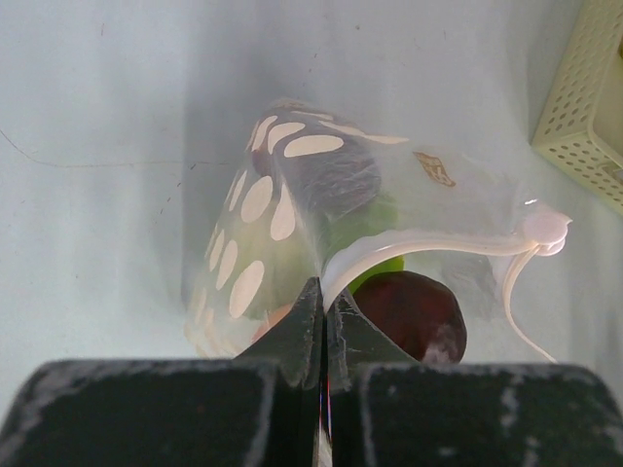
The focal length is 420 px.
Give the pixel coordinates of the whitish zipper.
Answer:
(422,241)

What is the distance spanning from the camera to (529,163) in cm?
48.3

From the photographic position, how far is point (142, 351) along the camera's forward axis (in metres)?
0.34

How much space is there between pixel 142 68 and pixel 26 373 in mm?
253

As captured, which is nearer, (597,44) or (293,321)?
(293,321)

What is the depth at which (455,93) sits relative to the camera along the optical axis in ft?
1.48

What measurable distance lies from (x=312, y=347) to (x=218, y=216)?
294 millimetres

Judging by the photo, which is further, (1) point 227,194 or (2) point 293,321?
(1) point 227,194

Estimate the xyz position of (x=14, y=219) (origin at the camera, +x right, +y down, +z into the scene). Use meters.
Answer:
(-0.221, -0.011, 0.320)

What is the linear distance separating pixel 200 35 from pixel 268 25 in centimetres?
6.3

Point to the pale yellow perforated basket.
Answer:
(598,107)

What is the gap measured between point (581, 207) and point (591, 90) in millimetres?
150

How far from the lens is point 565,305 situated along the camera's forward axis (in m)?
0.49

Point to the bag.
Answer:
(286, 209)

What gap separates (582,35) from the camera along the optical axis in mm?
483

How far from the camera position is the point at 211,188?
367 mm

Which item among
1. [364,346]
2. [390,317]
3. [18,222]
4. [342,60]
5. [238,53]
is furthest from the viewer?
[342,60]

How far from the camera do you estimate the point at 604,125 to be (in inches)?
20.64

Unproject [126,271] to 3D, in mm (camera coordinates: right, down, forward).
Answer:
(-148, 31, 343)

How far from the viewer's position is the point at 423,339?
0.23 metres
